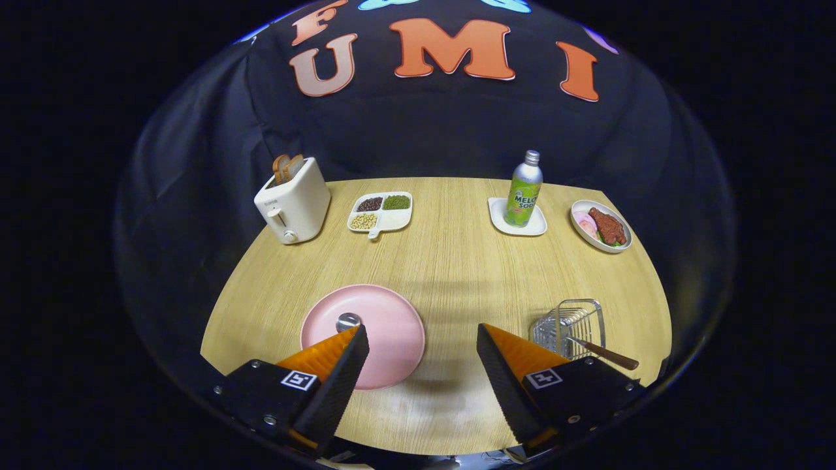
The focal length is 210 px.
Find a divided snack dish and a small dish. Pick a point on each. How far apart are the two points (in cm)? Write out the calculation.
Divided snack dish: at (393, 217), depth ≈ 50.0 cm
Small dish: at (584, 204), depth ≈ 47.0 cm
Difference across the image ≈ 53.1 cm
Depth difference = 50.0 - 47.0 = 3.0 cm
Total distance = sqrt(difference across the image^2 + depth difference^2) = sqrt(53.1^2 + 3.0^2) = 53.2 cm
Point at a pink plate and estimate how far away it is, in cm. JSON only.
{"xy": [387, 314], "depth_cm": 32.6}
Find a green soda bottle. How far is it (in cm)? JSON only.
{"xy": [526, 180], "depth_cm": 35.9}
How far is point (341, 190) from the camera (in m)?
0.663
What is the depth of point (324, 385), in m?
0.066
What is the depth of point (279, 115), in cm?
58.0
